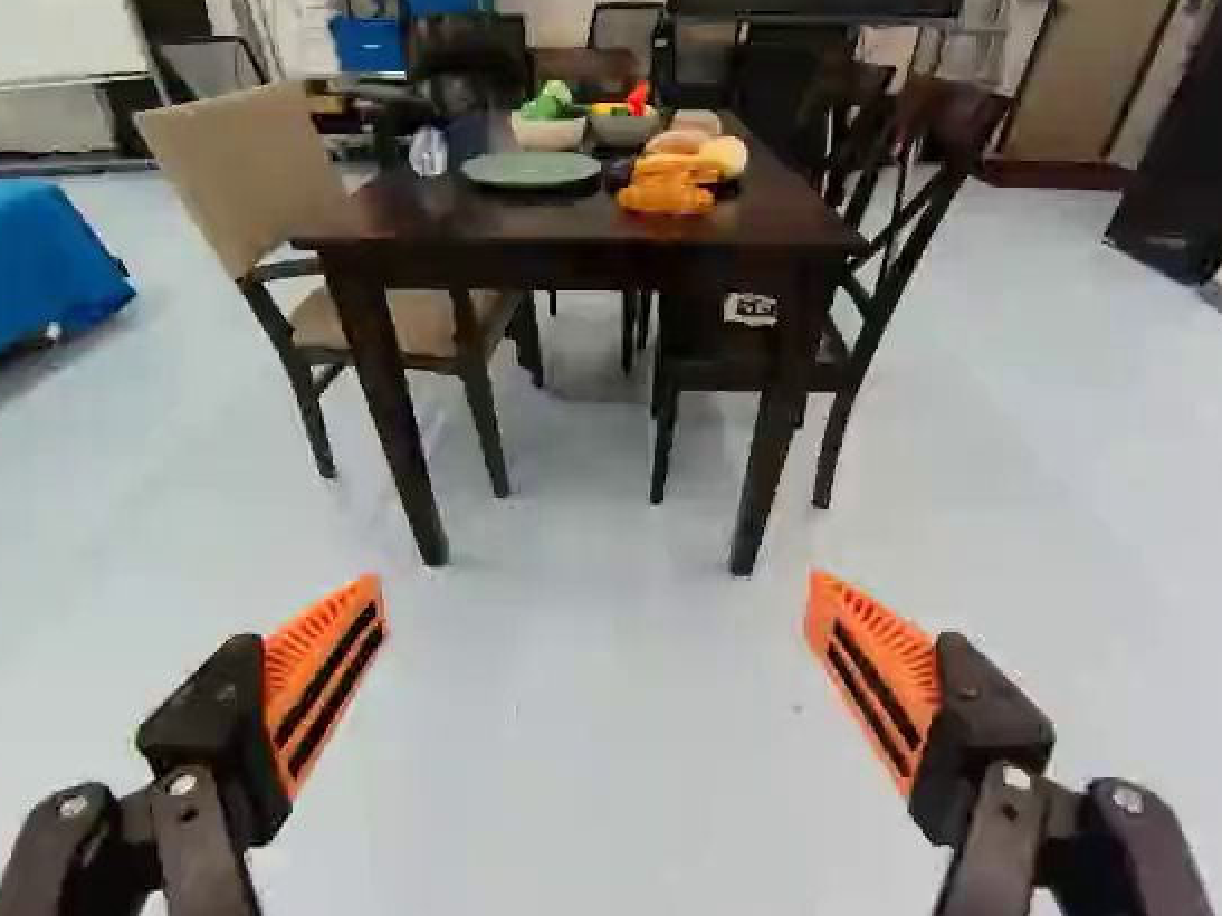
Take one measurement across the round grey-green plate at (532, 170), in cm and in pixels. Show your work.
Actual span ≈ 23.7 cm
Opposite edges: (463, 170), (599, 170)
Apparent span = 599 − 463 = 136 px
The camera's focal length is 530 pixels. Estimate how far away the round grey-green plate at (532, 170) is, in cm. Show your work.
Depth = focal length × actual span / apparent span = 530 × 23.7 / 136 = 92.4 cm
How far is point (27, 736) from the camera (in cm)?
90.8
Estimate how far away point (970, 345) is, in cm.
194.1
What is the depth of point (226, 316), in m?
2.148
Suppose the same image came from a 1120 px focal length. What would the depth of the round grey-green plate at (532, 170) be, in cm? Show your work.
Depth = focal length × actual span / apparent span = 1120 × 23.7 / 136 = 195.2 cm
